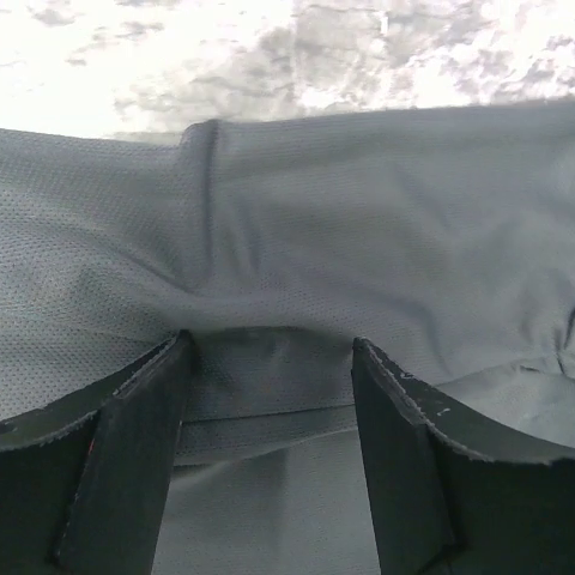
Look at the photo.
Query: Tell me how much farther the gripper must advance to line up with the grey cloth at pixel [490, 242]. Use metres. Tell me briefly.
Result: 0.050 m from the fingertips.
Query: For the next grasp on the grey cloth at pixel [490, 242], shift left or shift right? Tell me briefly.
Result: Right, as far as I can tell.
